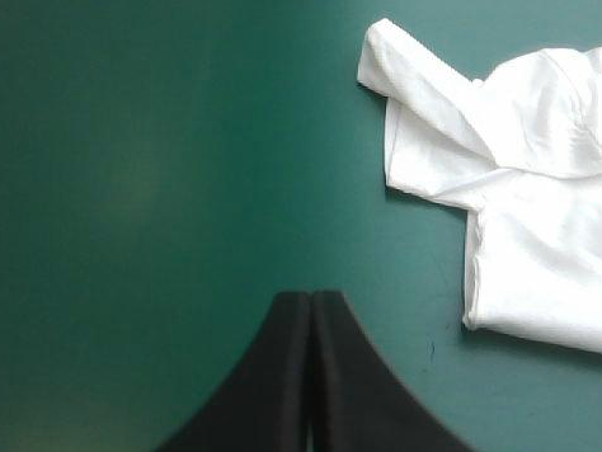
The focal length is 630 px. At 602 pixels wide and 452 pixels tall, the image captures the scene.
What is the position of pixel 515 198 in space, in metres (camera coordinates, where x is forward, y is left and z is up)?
(0.381, -0.130, 0.017)

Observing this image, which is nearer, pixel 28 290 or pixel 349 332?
pixel 349 332

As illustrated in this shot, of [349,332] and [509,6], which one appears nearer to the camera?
[349,332]

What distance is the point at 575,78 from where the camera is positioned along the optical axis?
407 mm

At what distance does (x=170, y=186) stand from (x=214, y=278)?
7.2 centimetres

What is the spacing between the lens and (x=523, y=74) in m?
0.419

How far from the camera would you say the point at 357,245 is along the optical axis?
1.240 ft

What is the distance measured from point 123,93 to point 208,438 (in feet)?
1.330

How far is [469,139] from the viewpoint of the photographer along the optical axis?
39.6 centimetres

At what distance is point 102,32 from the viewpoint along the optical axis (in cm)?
47.2

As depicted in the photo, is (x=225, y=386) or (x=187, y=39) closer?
(x=225, y=386)

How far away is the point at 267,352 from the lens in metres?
0.094

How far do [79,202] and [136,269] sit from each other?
65mm

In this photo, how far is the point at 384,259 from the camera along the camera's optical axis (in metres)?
0.373

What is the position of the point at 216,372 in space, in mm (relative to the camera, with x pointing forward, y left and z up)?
(352, 46, -79)

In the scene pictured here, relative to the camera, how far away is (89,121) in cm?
43.5

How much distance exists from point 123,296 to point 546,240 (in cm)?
24.8

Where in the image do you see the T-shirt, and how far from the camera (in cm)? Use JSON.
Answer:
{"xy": [567, 215], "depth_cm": 37.2}
